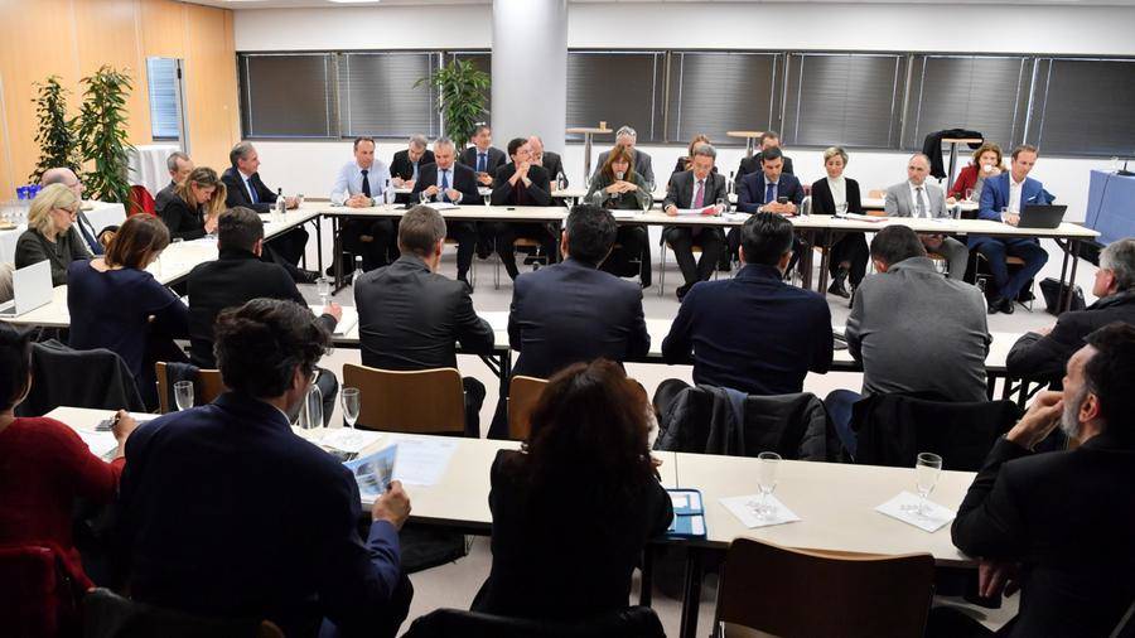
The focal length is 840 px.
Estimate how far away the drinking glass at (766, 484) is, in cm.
217.4
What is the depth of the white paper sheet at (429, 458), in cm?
244.3
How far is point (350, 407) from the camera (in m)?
2.533
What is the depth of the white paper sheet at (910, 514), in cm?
218.4
